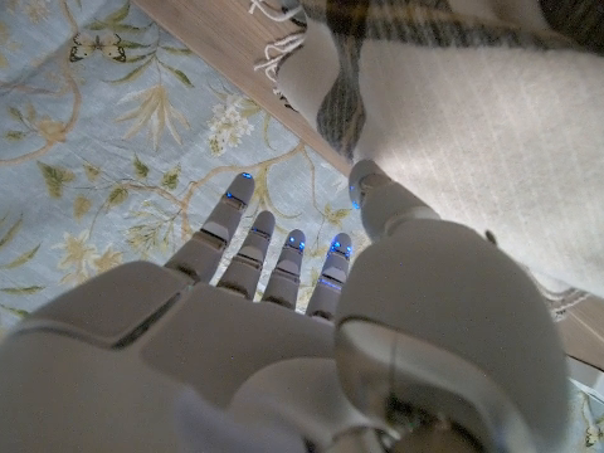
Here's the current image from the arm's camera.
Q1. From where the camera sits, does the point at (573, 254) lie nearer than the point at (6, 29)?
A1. Yes

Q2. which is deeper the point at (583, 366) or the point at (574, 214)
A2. The point at (583, 366)

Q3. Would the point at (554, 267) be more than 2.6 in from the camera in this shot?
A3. Yes

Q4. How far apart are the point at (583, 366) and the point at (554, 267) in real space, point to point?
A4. 31.8 in

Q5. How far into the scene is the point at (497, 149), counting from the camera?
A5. 4.2 in

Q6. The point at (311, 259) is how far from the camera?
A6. 20.9 in

